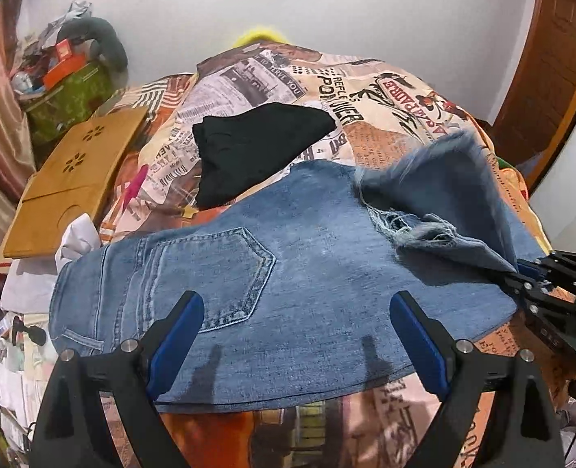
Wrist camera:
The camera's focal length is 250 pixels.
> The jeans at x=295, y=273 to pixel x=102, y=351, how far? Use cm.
Roughly 20.0 centimeters in a straight line.
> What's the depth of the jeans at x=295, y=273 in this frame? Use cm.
Looks like 20.0 centimeters.
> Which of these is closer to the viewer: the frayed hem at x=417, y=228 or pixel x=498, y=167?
The nearer one is the frayed hem at x=417, y=228.
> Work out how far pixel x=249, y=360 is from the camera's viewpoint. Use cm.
The camera is 15.1 centimeters from pixel x=249, y=360.
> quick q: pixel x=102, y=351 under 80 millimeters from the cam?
no
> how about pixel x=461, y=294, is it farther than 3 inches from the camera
yes
